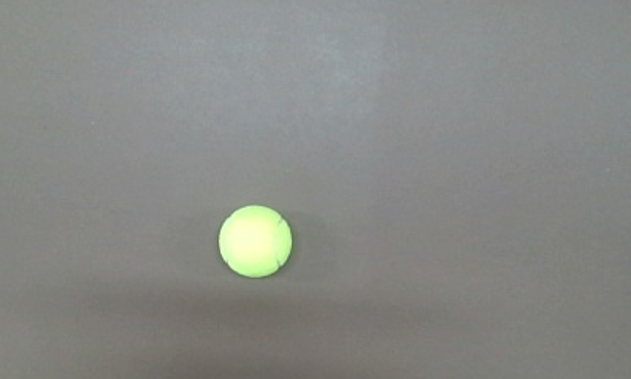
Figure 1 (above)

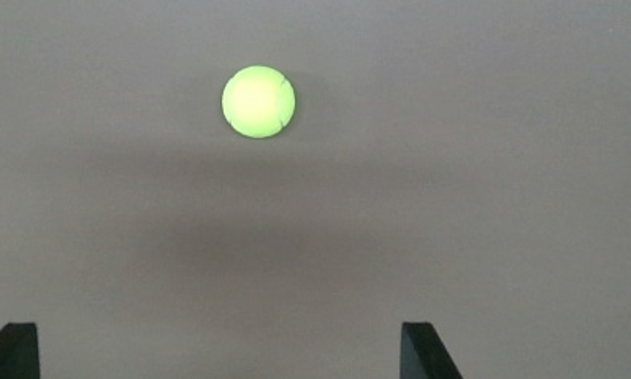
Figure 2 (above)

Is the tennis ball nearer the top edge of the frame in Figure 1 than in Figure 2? no
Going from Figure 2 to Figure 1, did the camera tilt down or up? up
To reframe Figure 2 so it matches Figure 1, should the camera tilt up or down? up
